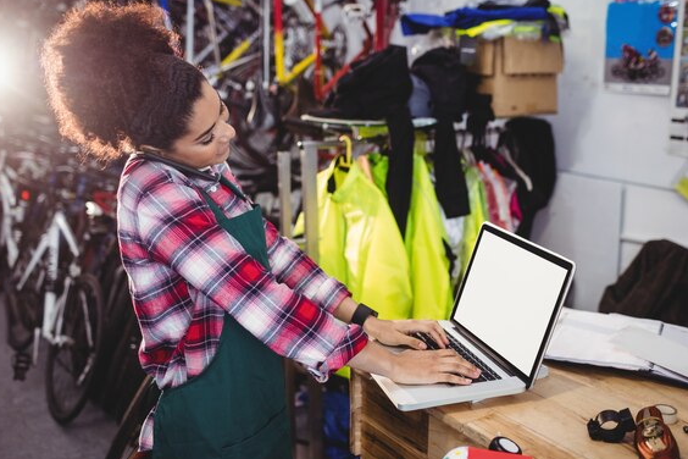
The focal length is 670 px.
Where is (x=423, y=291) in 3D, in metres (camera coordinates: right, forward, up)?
(0.28, 2.33, -0.21)

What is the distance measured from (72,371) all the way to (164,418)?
2054 millimetres

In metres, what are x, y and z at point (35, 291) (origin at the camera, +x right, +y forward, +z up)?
(-1.76, 3.83, -0.35)

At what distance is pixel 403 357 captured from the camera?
1357 mm

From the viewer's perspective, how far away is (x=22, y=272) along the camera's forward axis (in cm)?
397

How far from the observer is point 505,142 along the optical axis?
282cm

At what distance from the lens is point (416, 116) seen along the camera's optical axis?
2.40m

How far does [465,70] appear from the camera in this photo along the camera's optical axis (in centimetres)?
244

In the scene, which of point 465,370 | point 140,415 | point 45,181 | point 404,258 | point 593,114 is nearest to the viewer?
point 465,370

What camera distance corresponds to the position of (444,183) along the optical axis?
92.2 inches

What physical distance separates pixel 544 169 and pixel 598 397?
159 cm

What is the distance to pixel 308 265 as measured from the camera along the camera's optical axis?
64.5 inches

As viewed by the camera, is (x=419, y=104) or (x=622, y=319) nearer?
(x=622, y=319)

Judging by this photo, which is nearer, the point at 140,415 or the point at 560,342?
the point at 560,342

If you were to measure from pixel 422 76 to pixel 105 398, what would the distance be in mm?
2034

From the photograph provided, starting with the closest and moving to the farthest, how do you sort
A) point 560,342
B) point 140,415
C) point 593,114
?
point 560,342 → point 140,415 → point 593,114

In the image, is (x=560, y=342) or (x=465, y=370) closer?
(x=465, y=370)

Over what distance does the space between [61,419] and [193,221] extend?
2.22m

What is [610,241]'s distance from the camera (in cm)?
272

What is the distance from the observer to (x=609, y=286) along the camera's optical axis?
2639 mm

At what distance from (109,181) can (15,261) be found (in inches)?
45.8

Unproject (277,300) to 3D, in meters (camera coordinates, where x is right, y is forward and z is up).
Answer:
(-0.12, 1.25, -0.13)

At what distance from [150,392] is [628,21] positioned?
2.14 m
